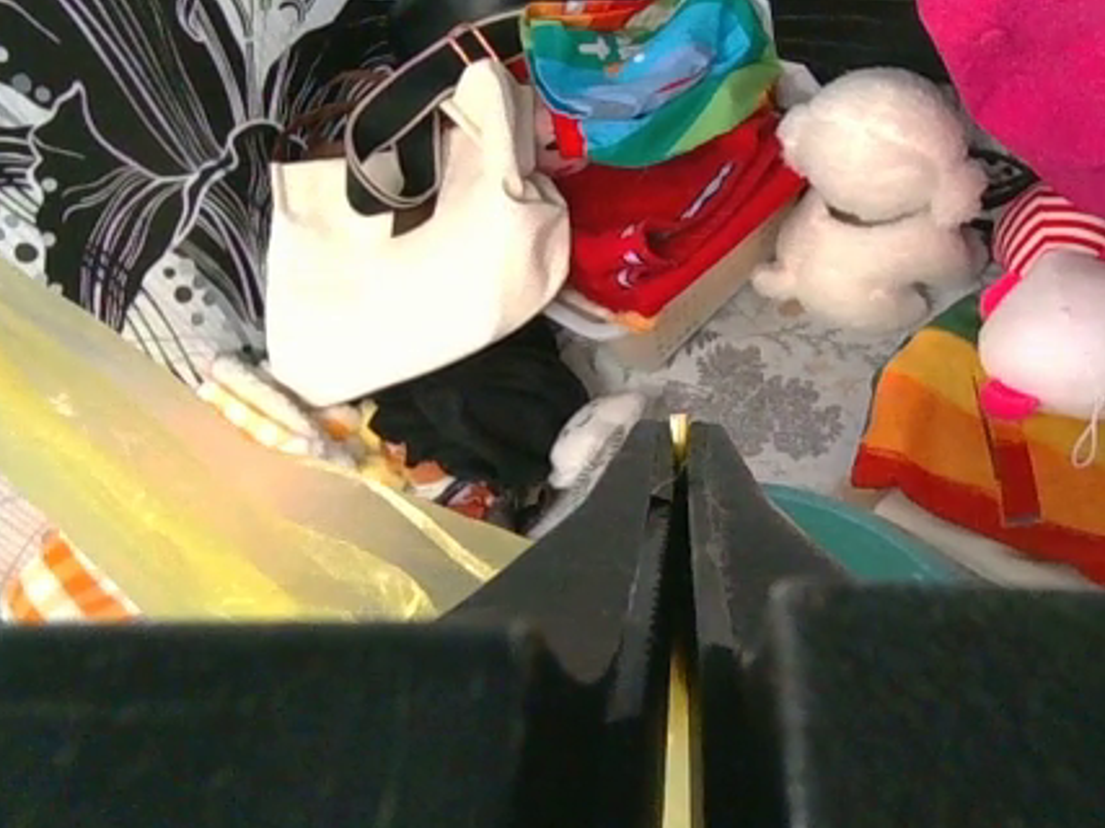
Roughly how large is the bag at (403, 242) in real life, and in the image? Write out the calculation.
Physical span: about 20.9 cm
Endpoints: (359, 104), (442, 365)
Span in the image = sqrt((442 - 359)^2 + (365 - 104)^2) = 274 px
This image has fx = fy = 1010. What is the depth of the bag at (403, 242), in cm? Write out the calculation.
Depth = focal length * physical span / span in the image = 1010 * 20.9 / 274 = 77.0 cm
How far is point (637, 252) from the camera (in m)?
0.724
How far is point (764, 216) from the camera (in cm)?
76.6
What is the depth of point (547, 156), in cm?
78.6
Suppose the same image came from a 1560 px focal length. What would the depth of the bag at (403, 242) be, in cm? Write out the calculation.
Depth = focal length * physical span / span in the image = 1560 * 20.9 / 274 = 119.0 cm
